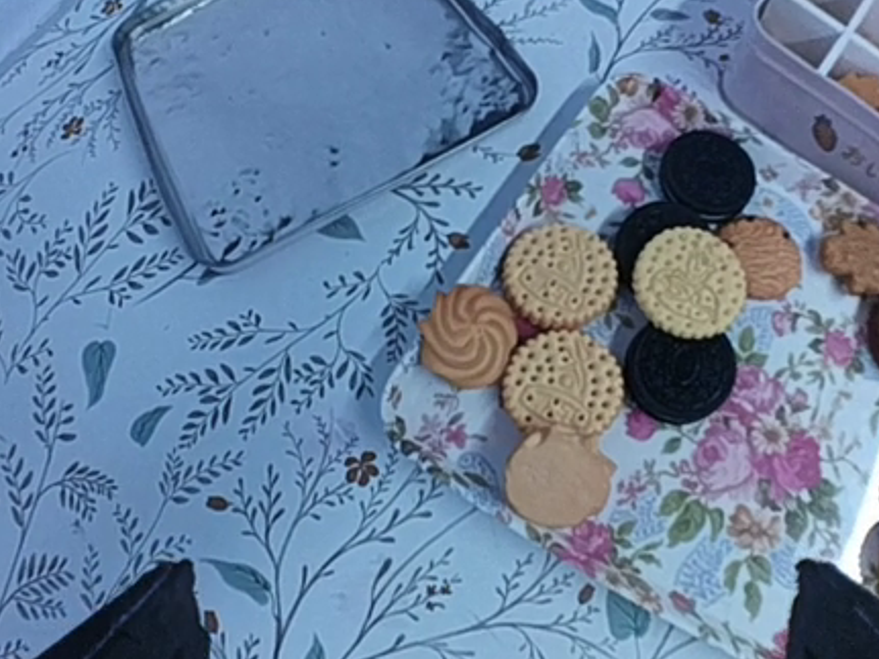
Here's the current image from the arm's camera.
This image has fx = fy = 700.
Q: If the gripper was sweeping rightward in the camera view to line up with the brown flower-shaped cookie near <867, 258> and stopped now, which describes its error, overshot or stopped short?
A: stopped short
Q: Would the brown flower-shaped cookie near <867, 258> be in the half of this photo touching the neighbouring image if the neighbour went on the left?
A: no
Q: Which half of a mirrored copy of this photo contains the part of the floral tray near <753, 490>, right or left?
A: left
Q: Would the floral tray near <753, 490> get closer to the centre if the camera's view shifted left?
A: no
